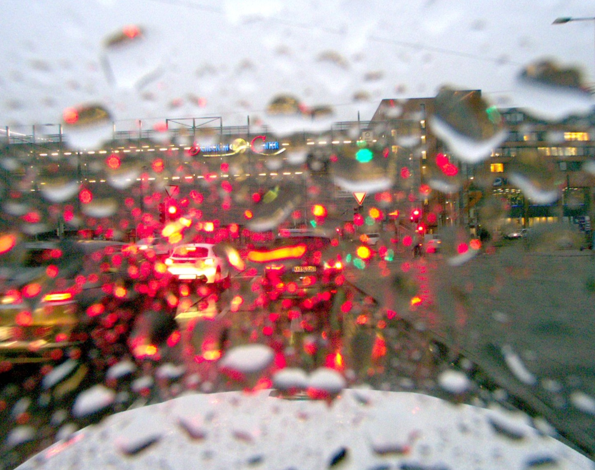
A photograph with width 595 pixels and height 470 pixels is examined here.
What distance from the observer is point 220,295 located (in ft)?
40.4

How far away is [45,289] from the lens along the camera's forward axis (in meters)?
4.40

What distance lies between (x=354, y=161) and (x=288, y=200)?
55.0 meters

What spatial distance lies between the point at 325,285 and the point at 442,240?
27.5 meters

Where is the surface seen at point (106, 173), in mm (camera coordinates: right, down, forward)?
(-37094, -11740, 76938)

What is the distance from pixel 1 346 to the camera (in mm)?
4228

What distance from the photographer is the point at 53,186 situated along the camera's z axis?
77.1 metres

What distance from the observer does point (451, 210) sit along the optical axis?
57635 mm

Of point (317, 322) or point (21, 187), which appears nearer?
point (317, 322)

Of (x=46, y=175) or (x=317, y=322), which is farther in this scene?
(x=46, y=175)

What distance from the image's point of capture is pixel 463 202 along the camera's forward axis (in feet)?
126

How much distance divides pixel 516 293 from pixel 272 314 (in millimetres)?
5567

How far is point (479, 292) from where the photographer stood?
943 centimetres

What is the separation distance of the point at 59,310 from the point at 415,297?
7.68 metres

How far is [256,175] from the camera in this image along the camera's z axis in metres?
76.3

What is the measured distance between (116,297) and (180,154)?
1632cm

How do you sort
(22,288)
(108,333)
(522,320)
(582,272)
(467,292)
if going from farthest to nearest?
1. (582,272)
2. (467,292)
3. (522,320)
4. (108,333)
5. (22,288)

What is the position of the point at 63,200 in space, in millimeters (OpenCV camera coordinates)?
(-45920, -6628, 77546)

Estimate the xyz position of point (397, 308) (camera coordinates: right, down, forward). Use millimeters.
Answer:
(2117, 1534, 8462)

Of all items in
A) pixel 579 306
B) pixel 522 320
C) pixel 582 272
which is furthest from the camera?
pixel 582 272

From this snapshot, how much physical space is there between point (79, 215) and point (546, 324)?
85.1m

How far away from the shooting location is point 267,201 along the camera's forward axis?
3002 inches

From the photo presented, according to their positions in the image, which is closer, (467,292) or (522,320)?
(522,320)
